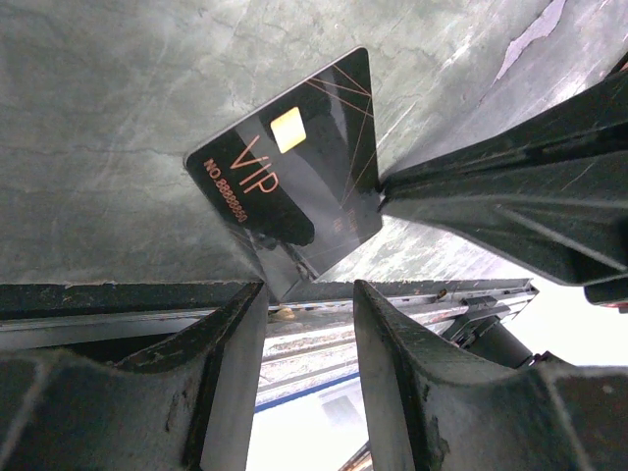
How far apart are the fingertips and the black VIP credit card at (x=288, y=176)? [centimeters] Estimated at 5.3 centimeters.
